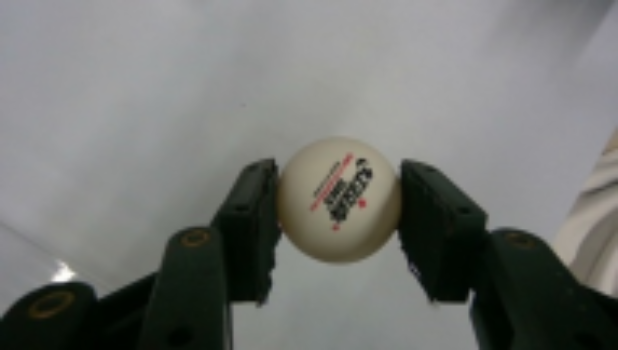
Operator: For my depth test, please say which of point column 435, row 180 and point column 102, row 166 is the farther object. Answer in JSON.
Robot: {"estimate": "point column 102, row 166"}
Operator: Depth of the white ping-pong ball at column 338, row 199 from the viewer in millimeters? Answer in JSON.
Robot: {"estimate_mm": 76}
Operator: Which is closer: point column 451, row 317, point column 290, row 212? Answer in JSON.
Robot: {"estimate": "point column 290, row 212"}
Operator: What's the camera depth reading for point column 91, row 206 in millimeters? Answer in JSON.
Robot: {"estimate_mm": 195}
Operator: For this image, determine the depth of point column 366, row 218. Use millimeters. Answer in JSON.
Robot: {"estimate_mm": 77}
